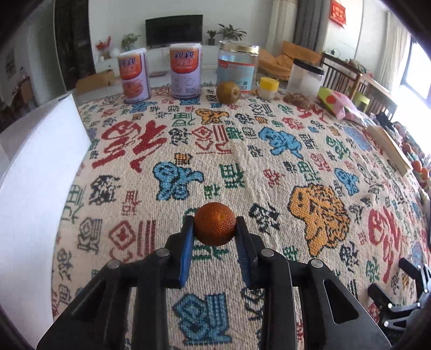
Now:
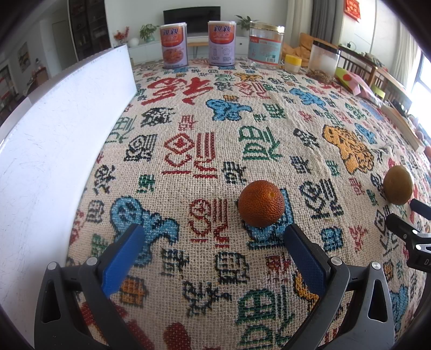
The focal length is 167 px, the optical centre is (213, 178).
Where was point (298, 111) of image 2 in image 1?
[264, 171]
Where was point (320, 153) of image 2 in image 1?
[278, 239]
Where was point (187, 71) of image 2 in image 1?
[146, 109]
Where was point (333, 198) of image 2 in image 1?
hidden
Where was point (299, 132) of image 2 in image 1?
[258, 209]
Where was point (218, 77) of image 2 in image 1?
[176, 119]
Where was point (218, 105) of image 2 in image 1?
[165, 172]
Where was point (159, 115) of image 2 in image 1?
[105, 188]
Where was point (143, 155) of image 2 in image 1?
[91, 245]
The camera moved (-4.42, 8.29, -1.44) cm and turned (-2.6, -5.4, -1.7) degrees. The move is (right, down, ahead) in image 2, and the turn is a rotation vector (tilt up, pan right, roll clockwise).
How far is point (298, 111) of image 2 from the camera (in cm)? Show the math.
Same point in image 1: (264, 171)
Lens distortion: too large to triangulate
Depth ≈ 20.9 cm
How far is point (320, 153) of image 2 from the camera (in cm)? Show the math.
Same point in image 1: (278, 239)
Lens distortion: too large to triangulate
Depth ≈ 15.7 cm
